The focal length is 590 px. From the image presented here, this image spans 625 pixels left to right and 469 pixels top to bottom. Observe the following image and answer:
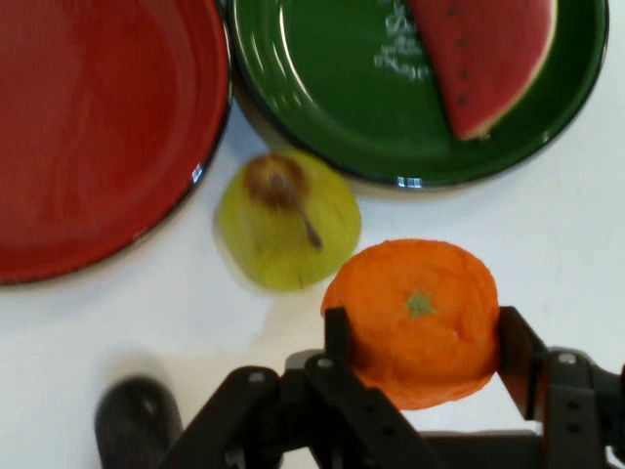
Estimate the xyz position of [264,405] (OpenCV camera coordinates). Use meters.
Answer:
(-0.010, 0.037, 0.126)

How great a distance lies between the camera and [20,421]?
1.094 ft

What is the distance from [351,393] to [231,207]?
7.29 inches

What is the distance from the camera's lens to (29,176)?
1.148 feet

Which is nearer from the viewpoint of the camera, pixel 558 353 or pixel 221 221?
pixel 558 353

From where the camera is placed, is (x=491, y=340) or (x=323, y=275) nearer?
(x=491, y=340)

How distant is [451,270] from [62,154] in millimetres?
265

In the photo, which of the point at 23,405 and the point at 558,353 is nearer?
the point at 558,353

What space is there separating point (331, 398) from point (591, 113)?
1.076 ft

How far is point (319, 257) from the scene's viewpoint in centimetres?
29.3

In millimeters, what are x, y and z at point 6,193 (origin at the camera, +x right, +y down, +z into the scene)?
(-179, -23, 347)

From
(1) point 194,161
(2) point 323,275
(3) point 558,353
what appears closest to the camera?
(3) point 558,353

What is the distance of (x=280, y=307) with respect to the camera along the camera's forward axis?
34.8 centimetres

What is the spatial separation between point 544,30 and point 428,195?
11.0 centimetres

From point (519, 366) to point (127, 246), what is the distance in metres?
0.223

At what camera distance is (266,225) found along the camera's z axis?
27.7cm

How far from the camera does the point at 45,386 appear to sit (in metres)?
0.337

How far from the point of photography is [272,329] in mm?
346

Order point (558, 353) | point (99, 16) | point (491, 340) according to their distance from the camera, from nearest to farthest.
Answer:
point (558, 353) < point (491, 340) < point (99, 16)

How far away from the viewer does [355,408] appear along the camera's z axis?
0.357 ft

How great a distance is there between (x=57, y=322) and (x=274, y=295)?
12.5cm

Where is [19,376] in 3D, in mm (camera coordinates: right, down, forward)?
(-166, 81, 337)

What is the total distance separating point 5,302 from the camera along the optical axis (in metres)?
0.342
